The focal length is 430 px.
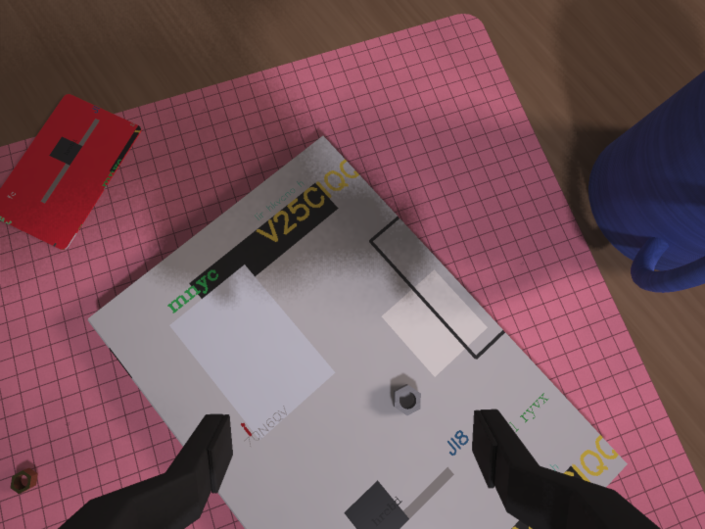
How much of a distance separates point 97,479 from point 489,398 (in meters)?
0.206

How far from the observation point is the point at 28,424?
0.736 ft

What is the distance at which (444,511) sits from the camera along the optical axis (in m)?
0.208

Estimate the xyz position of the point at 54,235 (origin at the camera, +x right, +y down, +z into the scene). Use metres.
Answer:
(-0.171, -0.017, 0.244)

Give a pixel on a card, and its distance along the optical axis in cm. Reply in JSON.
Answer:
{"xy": [66, 170], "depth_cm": 25.2}

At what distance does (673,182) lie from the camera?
196mm

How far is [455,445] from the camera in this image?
0.214 meters

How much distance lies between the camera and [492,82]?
0.273m

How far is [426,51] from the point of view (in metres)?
0.276

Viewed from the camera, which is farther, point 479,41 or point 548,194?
point 479,41

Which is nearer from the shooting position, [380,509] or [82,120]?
[380,509]

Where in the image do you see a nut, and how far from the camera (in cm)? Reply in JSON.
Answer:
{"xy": [413, 406], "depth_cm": 21.2}

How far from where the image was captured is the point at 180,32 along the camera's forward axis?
275 millimetres

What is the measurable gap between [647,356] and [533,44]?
20.5 cm

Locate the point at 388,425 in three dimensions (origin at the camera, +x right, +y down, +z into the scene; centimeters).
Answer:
(1.8, 8.1, 21.5)

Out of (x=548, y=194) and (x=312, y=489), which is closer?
(x=312, y=489)

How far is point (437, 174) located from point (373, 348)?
11.2cm

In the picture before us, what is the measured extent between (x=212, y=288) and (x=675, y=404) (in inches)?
10.26

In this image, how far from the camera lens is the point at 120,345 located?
220 mm

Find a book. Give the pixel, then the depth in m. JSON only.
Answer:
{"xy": [330, 360], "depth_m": 0.221}
